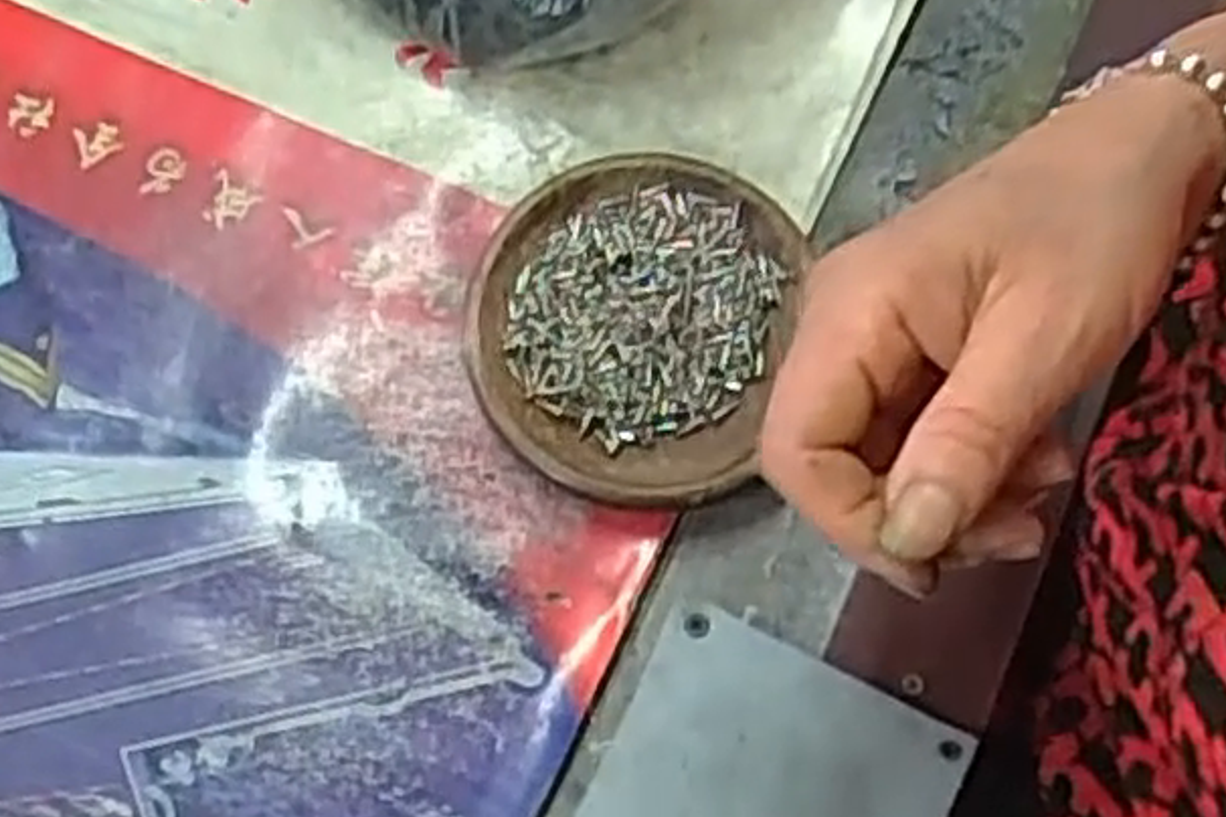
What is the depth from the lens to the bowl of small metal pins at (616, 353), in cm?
46.0
